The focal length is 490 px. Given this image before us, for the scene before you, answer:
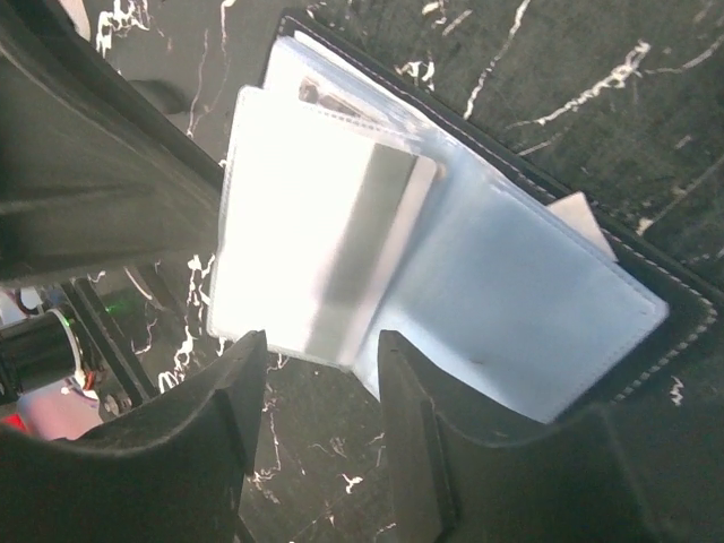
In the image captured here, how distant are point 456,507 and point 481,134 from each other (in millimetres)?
103

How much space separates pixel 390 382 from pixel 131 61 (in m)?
0.226

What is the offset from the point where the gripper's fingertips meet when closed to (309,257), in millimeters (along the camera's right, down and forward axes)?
(-5, -25, 14)

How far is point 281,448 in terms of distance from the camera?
0.257 m

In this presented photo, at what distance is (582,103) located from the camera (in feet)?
0.394

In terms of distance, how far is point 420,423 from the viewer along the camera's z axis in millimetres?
82

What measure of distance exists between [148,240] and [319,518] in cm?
17.7

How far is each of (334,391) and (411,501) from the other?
123mm

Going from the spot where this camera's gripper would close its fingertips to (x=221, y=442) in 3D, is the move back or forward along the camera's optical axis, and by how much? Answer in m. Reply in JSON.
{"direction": "back", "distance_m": 0.067}

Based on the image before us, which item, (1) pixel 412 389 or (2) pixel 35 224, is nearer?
(1) pixel 412 389

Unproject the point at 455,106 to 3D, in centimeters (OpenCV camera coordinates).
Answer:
(2.6, -4.6, 14.1)

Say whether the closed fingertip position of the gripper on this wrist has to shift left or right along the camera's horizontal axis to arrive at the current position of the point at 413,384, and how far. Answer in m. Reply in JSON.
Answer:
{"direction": "right", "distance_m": 0.022}

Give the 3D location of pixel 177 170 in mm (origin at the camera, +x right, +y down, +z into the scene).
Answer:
(-55, -30, 141)

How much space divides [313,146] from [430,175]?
0.125 ft

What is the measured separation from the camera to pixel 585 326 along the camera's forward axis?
0.123 m

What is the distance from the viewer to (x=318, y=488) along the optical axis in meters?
0.243

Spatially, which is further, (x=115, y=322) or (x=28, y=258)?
(x=115, y=322)

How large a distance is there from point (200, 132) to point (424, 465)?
0.634 feet

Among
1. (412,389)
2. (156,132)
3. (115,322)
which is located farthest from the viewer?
(115,322)

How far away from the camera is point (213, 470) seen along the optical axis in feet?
0.246

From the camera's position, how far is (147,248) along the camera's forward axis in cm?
15.0

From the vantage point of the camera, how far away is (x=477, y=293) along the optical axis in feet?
0.465

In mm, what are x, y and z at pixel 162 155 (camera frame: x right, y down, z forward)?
(-58, -34, 138)

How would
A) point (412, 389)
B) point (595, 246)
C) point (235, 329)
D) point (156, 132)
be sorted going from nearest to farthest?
point (412, 389), point (595, 246), point (156, 132), point (235, 329)

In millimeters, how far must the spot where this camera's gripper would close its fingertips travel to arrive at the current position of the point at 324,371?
70

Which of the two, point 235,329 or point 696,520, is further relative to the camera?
point 235,329

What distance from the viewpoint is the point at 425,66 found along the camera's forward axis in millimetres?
143
